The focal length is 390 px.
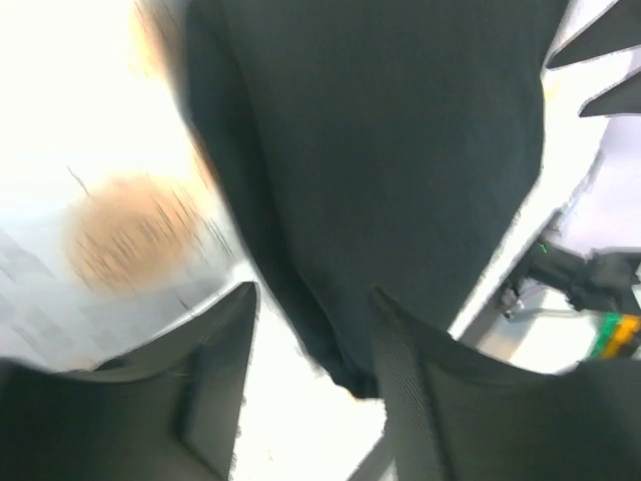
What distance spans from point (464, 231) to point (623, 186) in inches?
27.18

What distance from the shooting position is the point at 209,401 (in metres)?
0.086

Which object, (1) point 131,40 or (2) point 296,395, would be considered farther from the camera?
(2) point 296,395

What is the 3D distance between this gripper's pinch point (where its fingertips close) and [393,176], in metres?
0.067

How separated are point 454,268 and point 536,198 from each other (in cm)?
31.8

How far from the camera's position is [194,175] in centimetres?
12.5

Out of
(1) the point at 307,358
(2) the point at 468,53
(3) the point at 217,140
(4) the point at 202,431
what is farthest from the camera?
(1) the point at 307,358

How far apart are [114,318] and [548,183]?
0.531m

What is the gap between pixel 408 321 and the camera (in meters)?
0.105

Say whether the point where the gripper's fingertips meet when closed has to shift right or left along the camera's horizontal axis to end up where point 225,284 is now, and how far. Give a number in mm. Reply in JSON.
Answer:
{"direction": "left", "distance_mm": 32}

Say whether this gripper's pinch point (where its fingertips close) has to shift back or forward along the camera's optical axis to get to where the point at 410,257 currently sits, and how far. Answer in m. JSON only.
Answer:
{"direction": "forward", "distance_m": 0.054}

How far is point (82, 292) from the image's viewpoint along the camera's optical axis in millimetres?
113

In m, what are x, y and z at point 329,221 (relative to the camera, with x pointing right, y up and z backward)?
(0.006, 0.009, -0.156)

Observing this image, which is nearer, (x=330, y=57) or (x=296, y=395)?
(x=330, y=57)

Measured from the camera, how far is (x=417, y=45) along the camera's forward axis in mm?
163

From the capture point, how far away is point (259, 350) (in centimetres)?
18.7

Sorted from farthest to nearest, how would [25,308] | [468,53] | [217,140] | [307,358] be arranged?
[307,358]
[468,53]
[217,140]
[25,308]

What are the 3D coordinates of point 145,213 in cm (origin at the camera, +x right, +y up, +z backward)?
(-5.0, 0.9, -11.8)

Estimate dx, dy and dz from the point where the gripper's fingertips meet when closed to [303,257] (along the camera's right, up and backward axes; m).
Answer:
(-0.002, 0.013, -0.004)

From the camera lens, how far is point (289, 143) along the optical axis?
0.429ft

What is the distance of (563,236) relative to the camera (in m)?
0.701

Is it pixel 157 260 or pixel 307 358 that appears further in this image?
pixel 307 358

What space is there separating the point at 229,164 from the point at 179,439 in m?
0.087

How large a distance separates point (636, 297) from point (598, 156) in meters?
0.342

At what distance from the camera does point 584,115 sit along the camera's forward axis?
251 millimetres

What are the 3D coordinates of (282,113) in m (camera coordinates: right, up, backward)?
(-0.009, 0.041, -0.125)

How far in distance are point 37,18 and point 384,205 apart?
0.136m
